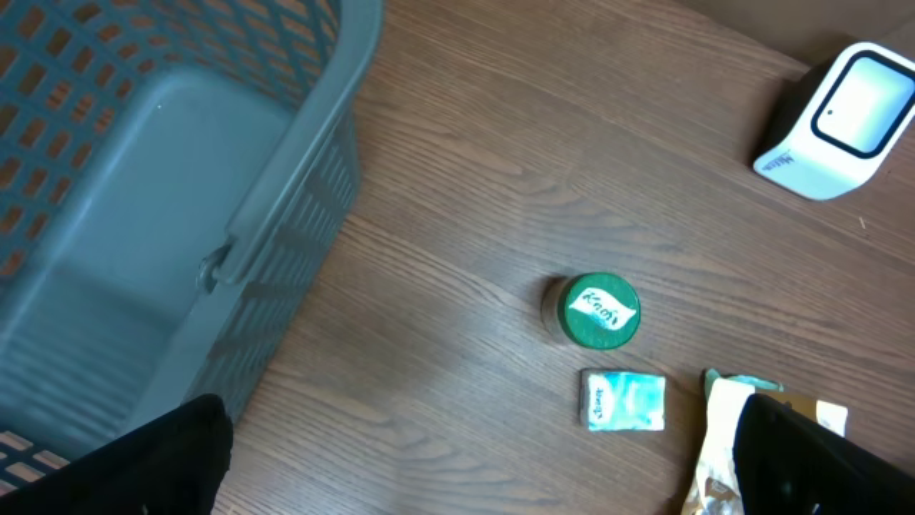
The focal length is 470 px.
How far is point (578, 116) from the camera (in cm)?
49.5
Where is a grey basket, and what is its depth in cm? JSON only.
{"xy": [179, 172], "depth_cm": 44.2}
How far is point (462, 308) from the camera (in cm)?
46.7
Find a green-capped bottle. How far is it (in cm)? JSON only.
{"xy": [592, 308], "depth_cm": 38.7}
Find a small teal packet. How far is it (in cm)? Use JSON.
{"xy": [621, 394], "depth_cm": 43.7}
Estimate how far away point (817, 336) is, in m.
0.481
